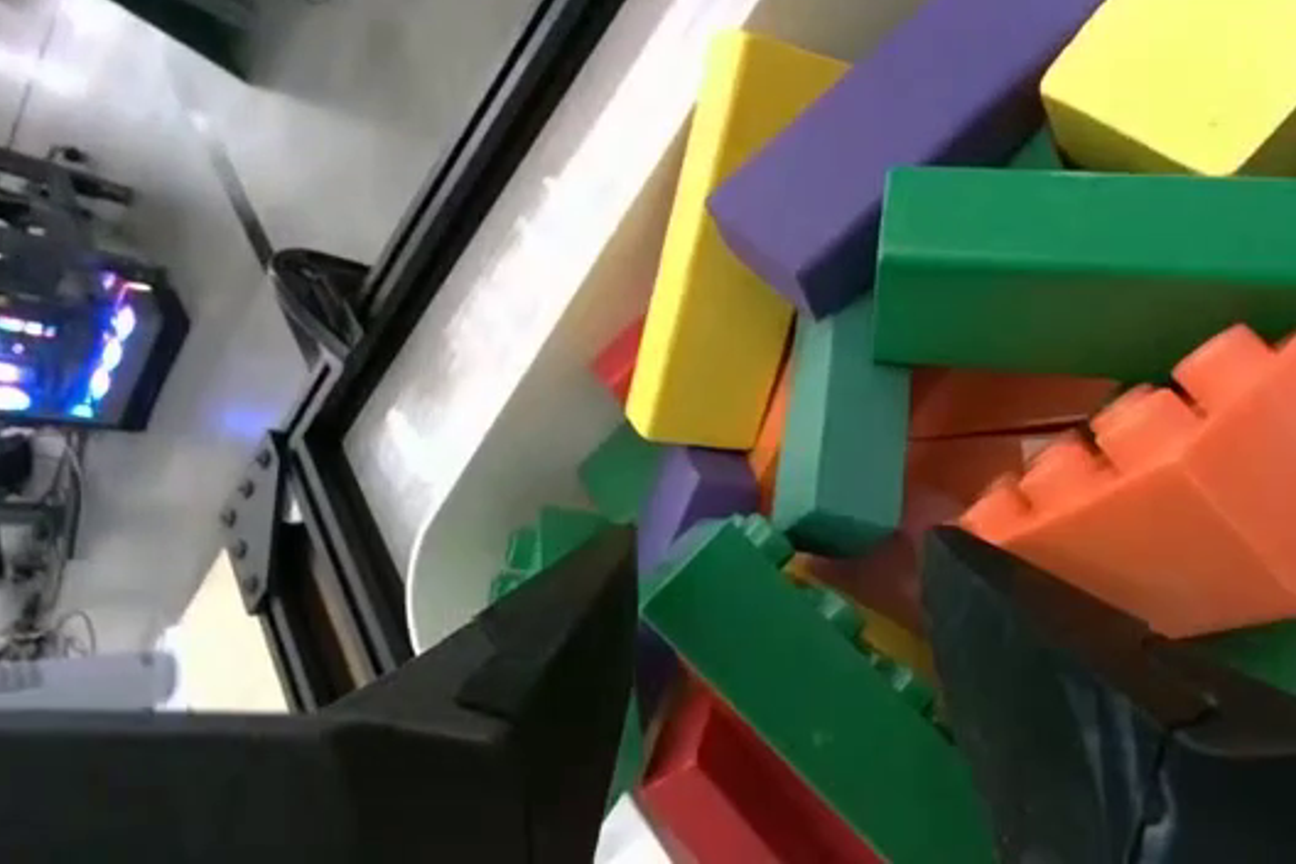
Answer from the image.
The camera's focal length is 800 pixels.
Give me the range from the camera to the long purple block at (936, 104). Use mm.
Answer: 121 mm.
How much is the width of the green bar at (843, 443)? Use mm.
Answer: 21 mm.
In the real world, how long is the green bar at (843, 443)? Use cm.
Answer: 4.1 cm.
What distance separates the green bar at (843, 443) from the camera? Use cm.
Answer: 12.4 cm.
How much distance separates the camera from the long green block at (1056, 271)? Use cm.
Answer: 9.8 cm.
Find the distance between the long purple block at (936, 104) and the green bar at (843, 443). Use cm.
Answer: 5.4 cm.
